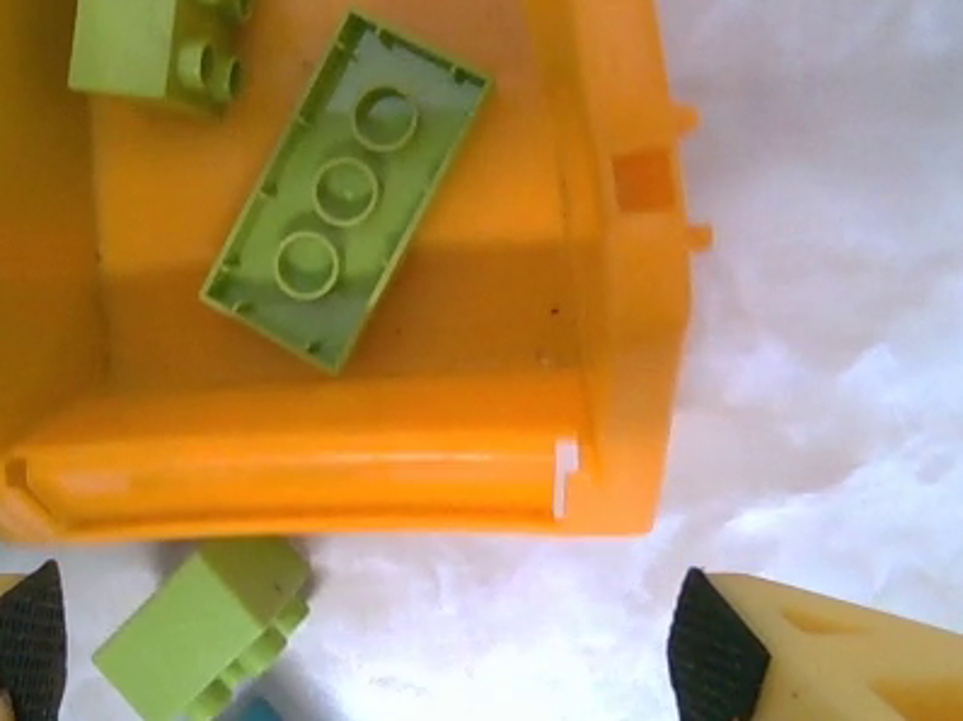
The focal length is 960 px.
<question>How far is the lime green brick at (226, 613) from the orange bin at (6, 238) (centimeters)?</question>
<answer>7.9</answer>
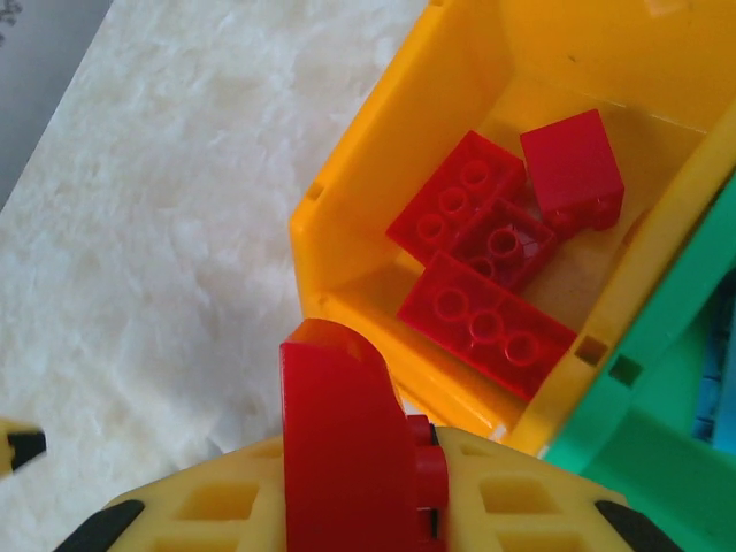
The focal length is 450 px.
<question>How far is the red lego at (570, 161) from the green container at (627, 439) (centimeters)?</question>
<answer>11.5</answer>
